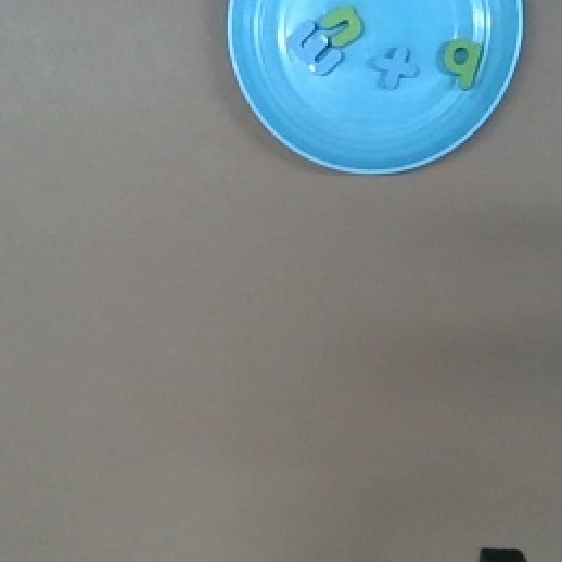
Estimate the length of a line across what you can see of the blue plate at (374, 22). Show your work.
True span ≈ 20.3 cm
Edges: (226, 22), (526, 22)
Apparent span = 526 - 226 = 300 px
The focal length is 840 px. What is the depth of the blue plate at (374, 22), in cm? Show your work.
Distance = focal length · true span / apparent span = 840 · 20.3 / 300 = 56.8 cm
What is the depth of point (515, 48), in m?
0.570
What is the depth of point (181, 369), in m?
0.646
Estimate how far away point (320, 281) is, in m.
0.629
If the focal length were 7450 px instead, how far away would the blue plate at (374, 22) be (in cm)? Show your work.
Distance = focal length · true span / apparent span = 7450 · 20.3 / 300 = 504.1 cm
